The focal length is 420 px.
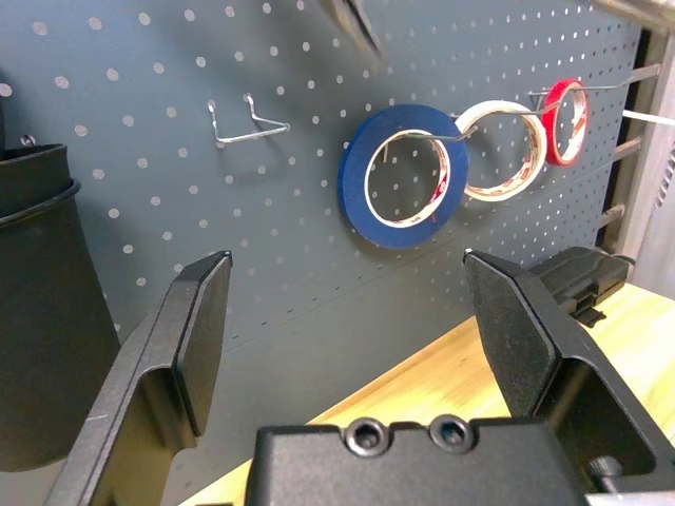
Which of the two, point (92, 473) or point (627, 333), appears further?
point (627, 333)

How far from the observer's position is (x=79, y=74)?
212 mm

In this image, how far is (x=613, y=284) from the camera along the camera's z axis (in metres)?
0.561

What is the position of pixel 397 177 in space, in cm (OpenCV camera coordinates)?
(5.4, -7.0, 37.0)

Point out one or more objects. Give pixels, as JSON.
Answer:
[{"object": "empty wire hook", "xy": [249, 125]}, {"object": "blue tape ring", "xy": [404, 177]}]

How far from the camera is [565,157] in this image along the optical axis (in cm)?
49.7

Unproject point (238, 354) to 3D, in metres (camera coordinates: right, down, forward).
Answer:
(-0.078, 0.079, 0.335)

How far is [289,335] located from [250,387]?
55mm

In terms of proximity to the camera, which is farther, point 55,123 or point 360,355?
point 360,355

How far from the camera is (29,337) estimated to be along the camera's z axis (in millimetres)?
150

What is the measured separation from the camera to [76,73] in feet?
0.692

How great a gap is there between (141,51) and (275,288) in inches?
7.30

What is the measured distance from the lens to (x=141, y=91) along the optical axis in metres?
0.231

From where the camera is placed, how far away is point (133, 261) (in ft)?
0.852

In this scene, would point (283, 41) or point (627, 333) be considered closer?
point (283, 41)

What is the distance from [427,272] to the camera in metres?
0.453

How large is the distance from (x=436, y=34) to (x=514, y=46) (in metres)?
0.116

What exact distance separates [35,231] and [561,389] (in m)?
0.167
